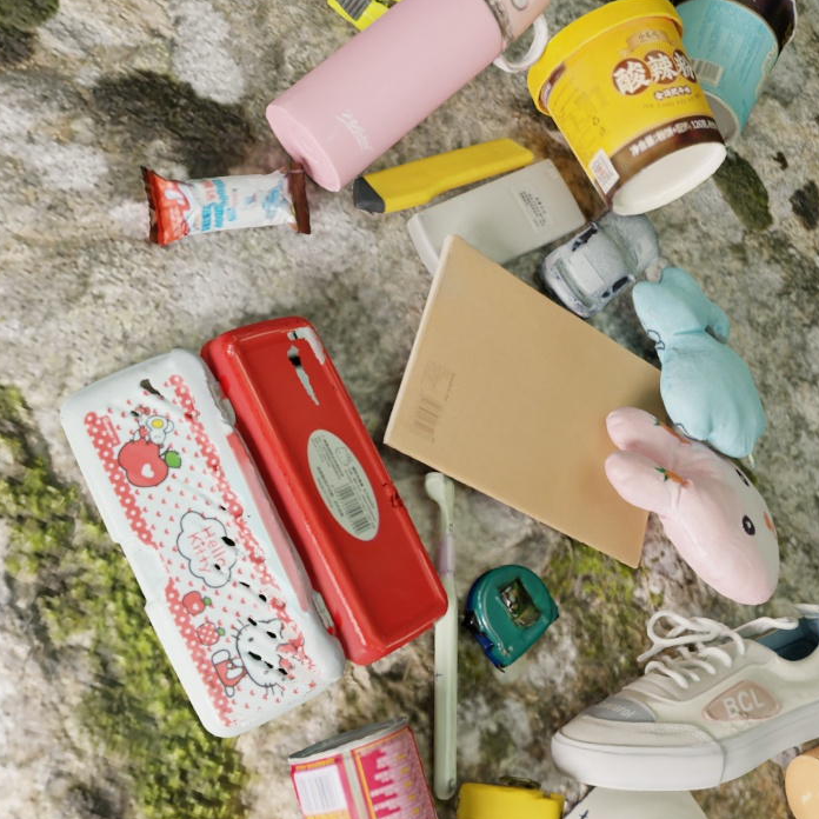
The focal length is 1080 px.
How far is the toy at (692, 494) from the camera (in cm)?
73.3
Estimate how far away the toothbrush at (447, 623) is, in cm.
64.3
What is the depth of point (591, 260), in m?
0.766
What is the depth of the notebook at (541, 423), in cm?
71.6
